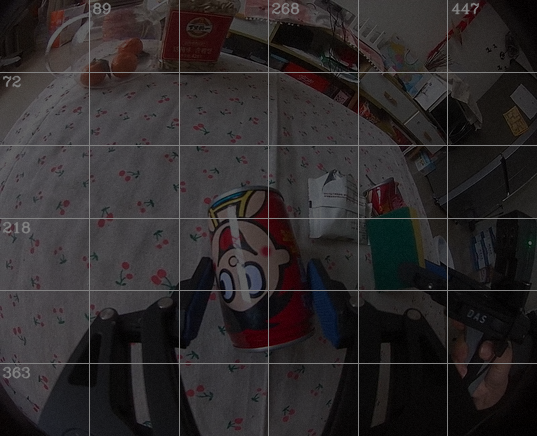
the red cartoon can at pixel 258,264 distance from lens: 9.6 cm
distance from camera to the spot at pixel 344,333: 6.4 cm
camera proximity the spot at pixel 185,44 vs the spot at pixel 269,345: the spot at pixel 269,345
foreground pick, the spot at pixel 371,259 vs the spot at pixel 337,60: the spot at pixel 371,259
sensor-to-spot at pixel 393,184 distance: 23.6 cm
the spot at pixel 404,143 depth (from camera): 126.7 cm
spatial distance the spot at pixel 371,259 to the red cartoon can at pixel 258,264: 18.7 cm
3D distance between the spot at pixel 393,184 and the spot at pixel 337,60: 104.2 cm
